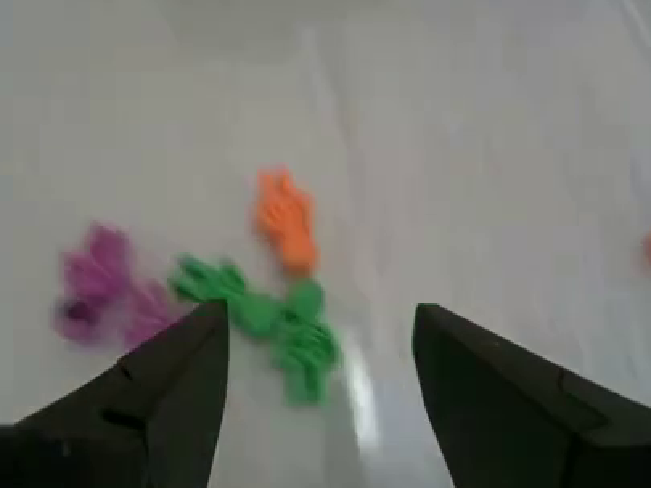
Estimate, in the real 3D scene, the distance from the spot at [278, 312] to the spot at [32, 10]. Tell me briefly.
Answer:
Best guess: 6.3 inches.
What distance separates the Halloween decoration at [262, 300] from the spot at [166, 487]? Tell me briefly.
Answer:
Roughly 3.7 inches in a straight line.
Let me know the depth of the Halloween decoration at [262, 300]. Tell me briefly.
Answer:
6.2 inches.
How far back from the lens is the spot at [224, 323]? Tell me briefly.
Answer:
It's roughly 3.8 inches from the lens.
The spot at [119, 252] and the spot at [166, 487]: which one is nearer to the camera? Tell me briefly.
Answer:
The spot at [166, 487] is closer.
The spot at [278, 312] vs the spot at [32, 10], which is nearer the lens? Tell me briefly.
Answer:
It looks like the spot at [278, 312] is nearer.
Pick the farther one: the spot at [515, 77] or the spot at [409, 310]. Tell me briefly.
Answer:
The spot at [515, 77].
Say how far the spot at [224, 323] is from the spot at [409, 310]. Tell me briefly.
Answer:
Best guess: 3.4 inches.
